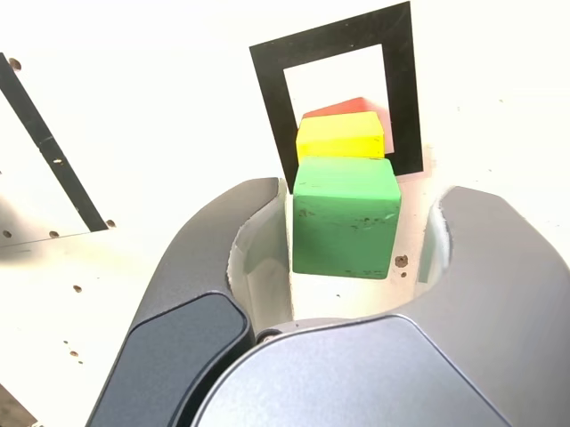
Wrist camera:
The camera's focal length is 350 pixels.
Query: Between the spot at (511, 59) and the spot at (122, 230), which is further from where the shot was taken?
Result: My answer is the spot at (122, 230).
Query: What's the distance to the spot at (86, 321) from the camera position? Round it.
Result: Somewhere near 38 cm.
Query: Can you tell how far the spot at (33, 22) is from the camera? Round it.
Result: The depth is 23 cm.
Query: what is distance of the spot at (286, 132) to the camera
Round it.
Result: I'd estimate 24 cm.
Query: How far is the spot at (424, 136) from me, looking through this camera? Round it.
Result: Roughly 23 cm.
